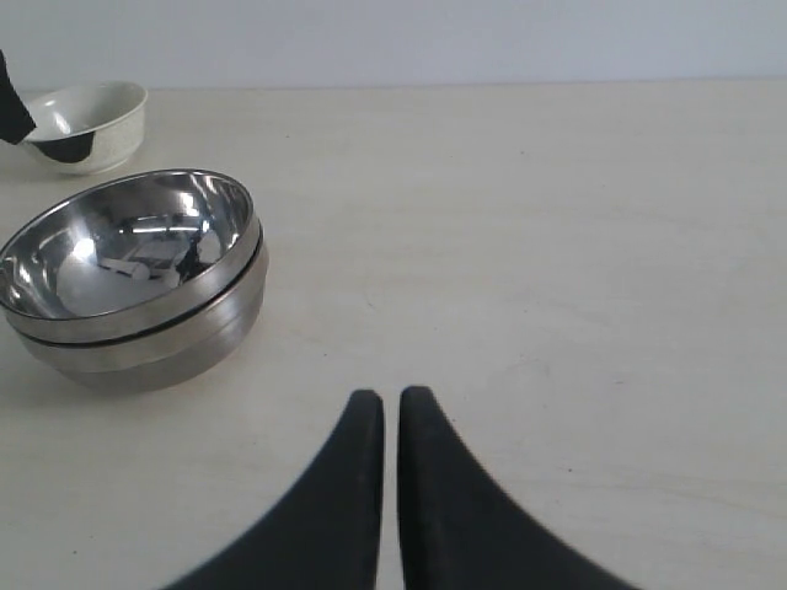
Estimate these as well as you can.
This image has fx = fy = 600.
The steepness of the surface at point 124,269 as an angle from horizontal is 20°.
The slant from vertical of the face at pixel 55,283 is 41°.
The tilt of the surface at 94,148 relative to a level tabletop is 67°.
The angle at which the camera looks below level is 41°.
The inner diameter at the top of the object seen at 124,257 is 0.126m.
